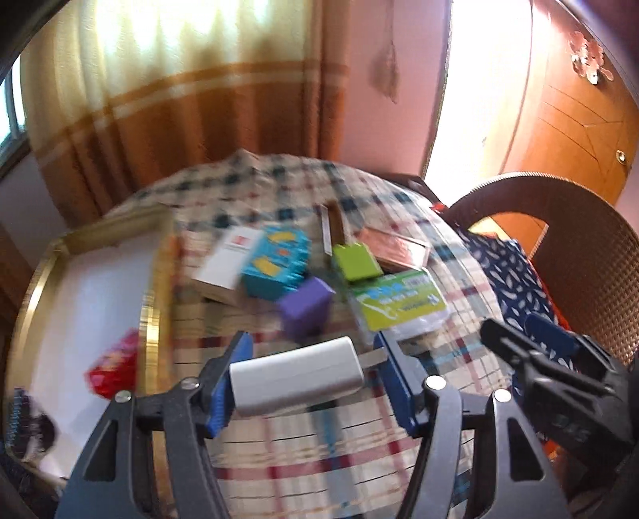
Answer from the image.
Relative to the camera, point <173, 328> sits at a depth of 186mm.
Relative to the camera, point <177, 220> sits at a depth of 281mm.
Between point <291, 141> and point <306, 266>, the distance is 524mm.
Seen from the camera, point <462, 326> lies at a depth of 183mm.
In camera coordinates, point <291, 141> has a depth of 612mm.
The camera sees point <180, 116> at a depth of 448mm.
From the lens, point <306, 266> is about 237mm away.
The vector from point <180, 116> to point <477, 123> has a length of 1505mm.
